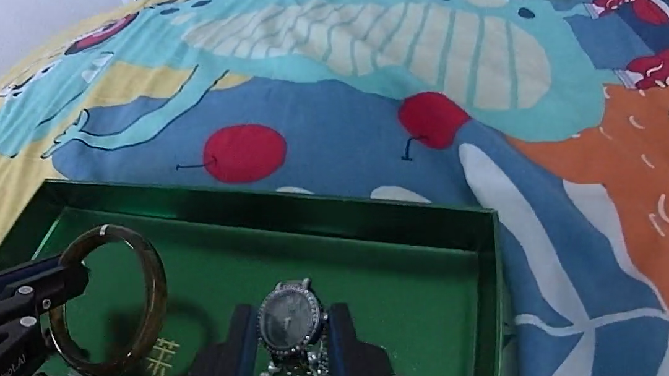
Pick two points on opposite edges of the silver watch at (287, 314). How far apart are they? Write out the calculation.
True size ≈ 2.3 cm
Edge pixels: (275, 286), (304, 353)
Apparent size = √((304 - 275)² + (353 - 286)²) = 73 px
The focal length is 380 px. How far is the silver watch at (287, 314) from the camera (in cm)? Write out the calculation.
Distance = focal length × true size / apparent size = 380 × 2.3 / 73 = 12.0 cm
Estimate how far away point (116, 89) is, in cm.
40.4
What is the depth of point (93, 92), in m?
0.419
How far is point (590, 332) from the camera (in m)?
0.125
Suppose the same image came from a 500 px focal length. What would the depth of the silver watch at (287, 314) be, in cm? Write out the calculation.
Distance = focal length × true size / apparent size = 500 × 2.3 / 73 = 15.8 cm
